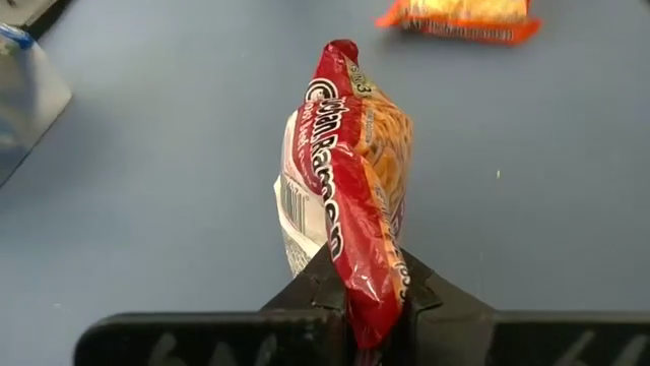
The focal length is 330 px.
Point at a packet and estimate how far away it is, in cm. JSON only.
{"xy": [483, 20], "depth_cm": 29.5}
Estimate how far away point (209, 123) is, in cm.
30.9
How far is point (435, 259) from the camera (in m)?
0.205
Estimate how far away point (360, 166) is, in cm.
9.3
